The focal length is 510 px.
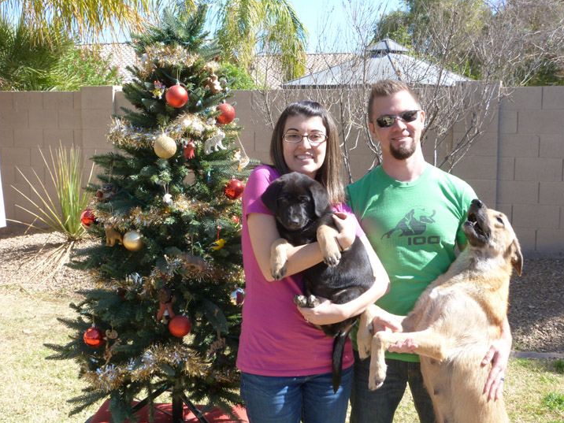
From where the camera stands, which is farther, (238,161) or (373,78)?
(373,78)

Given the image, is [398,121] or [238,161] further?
[238,161]

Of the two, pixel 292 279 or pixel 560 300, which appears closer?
pixel 292 279

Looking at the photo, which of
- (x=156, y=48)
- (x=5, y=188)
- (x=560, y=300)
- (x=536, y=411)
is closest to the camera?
(x=156, y=48)

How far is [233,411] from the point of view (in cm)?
318

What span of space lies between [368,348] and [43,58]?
30.3 feet

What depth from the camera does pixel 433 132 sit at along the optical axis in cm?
745

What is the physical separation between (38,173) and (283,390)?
809 centimetres

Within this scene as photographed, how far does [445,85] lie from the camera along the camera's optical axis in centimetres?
653

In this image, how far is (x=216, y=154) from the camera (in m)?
3.34

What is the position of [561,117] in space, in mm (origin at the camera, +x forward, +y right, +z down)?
(6847, 3728, -1252)

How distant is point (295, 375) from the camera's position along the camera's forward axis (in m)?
2.33

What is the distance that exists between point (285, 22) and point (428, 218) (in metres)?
12.4

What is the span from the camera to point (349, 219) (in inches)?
94.8

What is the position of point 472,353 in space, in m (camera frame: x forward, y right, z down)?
(2.58, 0.96, 0.71)

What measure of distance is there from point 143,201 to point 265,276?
49.7 inches

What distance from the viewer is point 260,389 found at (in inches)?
92.0

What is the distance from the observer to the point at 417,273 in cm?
260

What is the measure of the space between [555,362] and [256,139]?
16.3 ft

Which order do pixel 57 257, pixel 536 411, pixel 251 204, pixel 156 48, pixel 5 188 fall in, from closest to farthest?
pixel 251 204
pixel 156 48
pixel 536 411
pixel 57 257
pixel 5 188

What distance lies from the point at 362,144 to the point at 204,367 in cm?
522

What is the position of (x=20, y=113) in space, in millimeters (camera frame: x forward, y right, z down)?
(8983, -4588, -1711)

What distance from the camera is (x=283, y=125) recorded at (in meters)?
2.48
